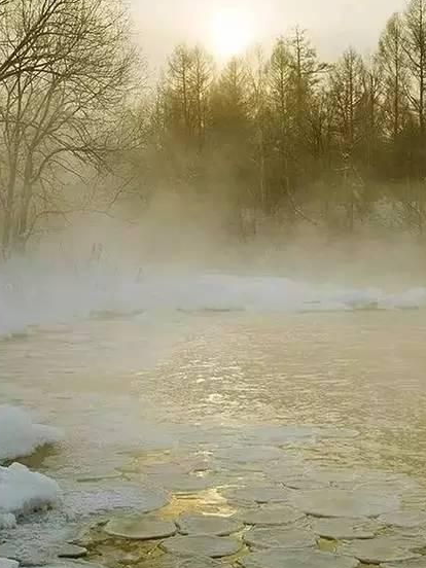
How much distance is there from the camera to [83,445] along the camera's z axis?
16.7 feet

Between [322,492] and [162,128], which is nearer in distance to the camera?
[322,492]

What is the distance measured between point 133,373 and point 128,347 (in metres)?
2.08

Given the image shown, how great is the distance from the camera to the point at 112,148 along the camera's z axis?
18679 mm

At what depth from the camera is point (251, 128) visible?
3359 cm

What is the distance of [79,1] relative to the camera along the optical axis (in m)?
17.4

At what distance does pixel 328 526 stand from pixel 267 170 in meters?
29.3

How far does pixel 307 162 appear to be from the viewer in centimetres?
3222

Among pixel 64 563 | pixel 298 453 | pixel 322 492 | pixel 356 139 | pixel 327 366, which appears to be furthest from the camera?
pixel 356 139

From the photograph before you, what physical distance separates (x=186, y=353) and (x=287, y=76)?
2655 cm

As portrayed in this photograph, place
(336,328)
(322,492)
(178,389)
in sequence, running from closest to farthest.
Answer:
(322,492) < (178,389) < (336,328)

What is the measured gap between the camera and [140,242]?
90.1 feet

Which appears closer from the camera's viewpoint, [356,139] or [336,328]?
[336,328]

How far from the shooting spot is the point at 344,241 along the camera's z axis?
1172 inches

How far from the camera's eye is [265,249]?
97.0 ft

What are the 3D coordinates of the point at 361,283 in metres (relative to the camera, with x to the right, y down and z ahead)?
(3.84, -0.01, 22.01)

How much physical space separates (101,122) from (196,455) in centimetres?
1475

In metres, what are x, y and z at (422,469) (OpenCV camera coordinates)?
(1.10, 0.97, 4.44)

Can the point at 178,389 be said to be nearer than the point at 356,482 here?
No

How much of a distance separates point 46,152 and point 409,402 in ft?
50.0

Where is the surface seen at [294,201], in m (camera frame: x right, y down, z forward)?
(3.04, -3.07, 31.70)

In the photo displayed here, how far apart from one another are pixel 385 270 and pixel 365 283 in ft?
14.7

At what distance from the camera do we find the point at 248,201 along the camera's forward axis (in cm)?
3179
